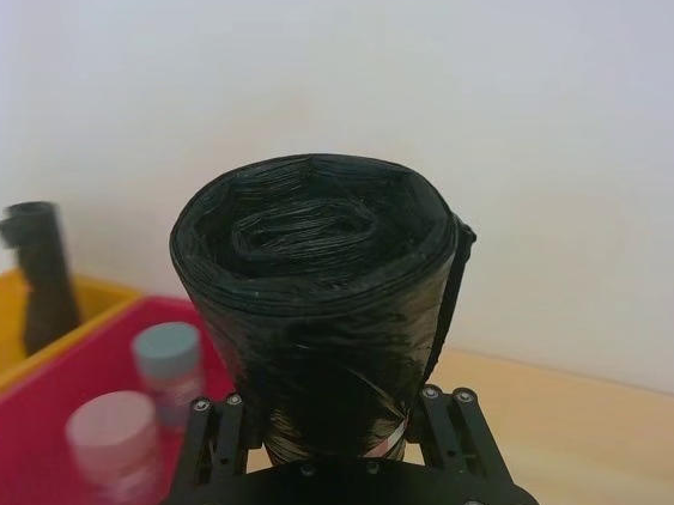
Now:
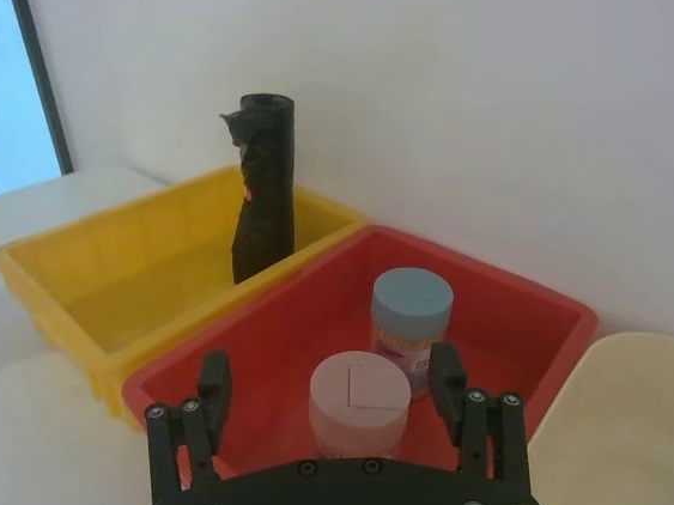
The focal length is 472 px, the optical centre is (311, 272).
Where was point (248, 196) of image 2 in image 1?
[30, 289]
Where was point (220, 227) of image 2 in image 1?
[14, 323]
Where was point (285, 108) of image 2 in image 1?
[47, 212]
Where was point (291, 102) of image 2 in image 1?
[53, 206]
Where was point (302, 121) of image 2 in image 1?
[75, 219]
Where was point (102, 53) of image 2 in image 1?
out of view
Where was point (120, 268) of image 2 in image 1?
out of view
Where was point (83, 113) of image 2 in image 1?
out of view
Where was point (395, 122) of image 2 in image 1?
[147, 212]
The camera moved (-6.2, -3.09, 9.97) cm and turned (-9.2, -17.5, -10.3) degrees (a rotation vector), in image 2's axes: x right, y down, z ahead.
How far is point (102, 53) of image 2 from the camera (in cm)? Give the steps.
In image 1: out of view, so can't triangulate
Depth: about 59.0 cm
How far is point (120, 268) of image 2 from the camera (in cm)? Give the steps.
In image 1: out of view, so can't triangulate
Depth: about 42.3 cm
